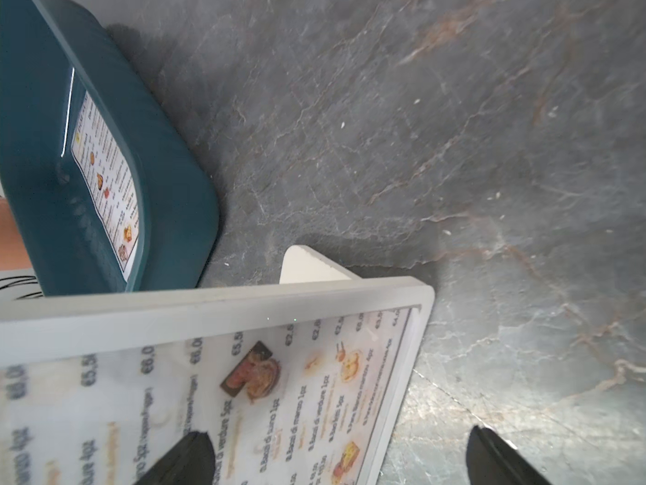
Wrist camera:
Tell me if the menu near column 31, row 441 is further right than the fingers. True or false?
false
